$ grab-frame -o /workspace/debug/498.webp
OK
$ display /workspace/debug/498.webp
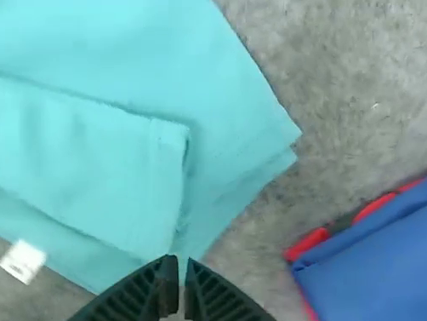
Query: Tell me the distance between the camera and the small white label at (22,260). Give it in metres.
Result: 0.182
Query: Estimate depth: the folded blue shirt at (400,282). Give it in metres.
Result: 0.205
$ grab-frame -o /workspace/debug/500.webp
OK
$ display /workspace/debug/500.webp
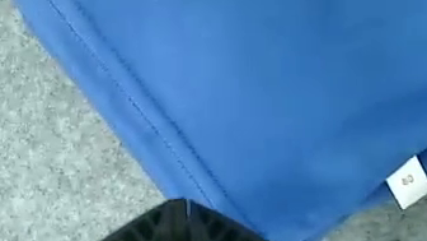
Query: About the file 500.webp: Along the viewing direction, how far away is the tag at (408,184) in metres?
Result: 0.228
